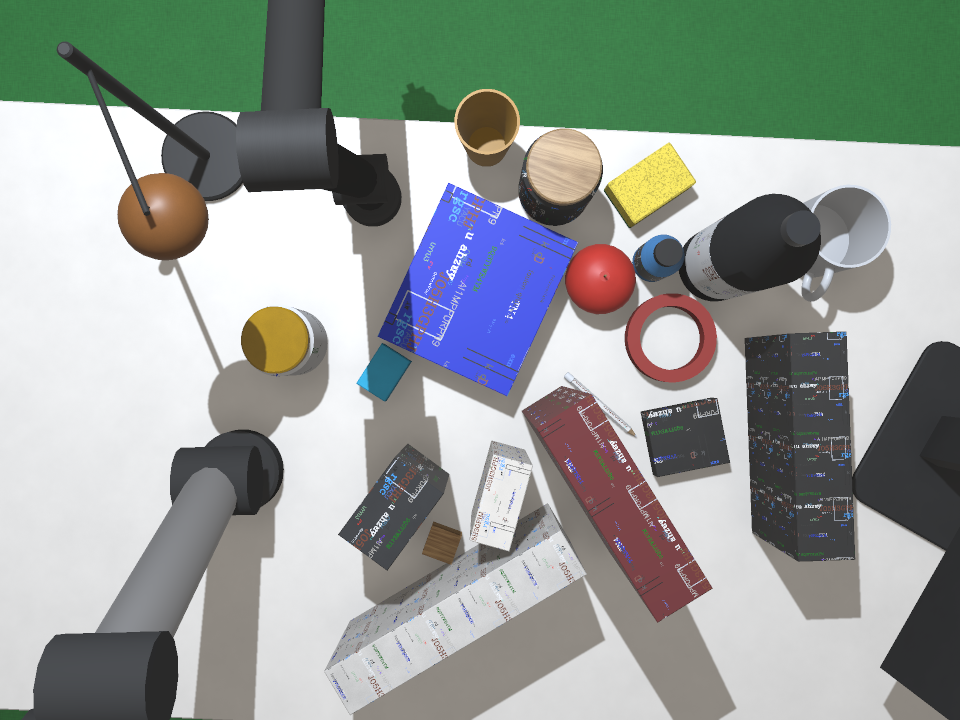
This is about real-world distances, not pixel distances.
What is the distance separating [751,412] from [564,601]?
318 millimetres

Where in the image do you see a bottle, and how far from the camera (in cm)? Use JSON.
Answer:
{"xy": [752, 249], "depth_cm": 87.1}

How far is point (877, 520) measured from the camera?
1126 mm

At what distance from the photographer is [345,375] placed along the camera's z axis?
3.700ft

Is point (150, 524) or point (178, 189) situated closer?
point (178, 189)

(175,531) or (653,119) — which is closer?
(175,531)

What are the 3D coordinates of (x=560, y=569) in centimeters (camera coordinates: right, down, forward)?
(8.1, 21.1, 94.0)

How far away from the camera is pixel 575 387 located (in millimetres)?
1122

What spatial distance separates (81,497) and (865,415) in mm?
952

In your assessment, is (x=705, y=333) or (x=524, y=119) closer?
(x=705, y=333)

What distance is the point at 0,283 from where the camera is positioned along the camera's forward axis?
3.704 feet

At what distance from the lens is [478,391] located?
1127 mm

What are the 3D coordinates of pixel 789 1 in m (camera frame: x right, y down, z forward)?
(0.664, -0.769, 2.003)

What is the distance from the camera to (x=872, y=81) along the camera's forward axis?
2002mm

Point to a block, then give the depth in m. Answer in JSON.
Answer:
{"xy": [442, 543], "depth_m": 1.098}

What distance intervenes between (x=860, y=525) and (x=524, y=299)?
0.492 m

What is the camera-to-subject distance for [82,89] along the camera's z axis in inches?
78.90

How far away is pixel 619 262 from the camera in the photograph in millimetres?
1058

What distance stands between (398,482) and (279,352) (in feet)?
0.645
